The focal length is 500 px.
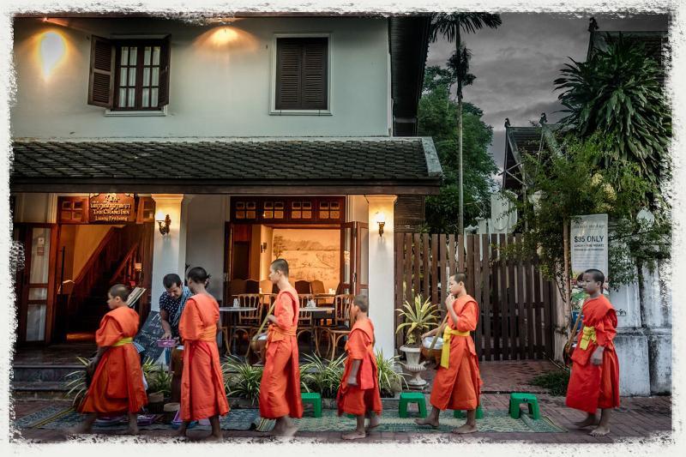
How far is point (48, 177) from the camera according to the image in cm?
800

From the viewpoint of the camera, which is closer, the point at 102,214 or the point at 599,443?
the point at 599,443

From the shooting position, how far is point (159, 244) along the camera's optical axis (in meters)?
8.77

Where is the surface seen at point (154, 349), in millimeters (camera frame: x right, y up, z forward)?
(-2789, -1792, 7461)

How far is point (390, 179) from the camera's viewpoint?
7805mm

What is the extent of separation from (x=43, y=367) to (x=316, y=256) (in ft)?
27.1

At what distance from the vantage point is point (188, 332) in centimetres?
512

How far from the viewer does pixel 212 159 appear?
8.89m

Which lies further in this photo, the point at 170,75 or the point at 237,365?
the point at 170,75

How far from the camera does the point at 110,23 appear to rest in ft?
33.7

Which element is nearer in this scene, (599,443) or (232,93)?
(599,443)

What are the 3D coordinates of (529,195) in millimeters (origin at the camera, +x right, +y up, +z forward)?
(3102, 556, 8375)

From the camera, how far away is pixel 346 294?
31.2ft

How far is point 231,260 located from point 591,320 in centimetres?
713

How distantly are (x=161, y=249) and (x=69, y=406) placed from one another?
287 centimetres

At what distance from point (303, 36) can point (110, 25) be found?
3.95 meters

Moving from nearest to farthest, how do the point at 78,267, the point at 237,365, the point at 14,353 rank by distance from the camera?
the point at 237,365 → the point at 14,353 → the point at 78,267

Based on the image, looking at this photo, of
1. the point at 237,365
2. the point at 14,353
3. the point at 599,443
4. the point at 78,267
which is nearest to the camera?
the point at 599,443

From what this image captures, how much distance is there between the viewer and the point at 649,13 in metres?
5.75

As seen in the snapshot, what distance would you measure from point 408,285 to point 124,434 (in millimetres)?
5537

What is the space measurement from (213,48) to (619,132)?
8109 millimetres

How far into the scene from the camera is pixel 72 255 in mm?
12562

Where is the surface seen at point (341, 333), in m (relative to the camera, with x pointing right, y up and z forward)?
(-0.02, -1.80, 8.66)
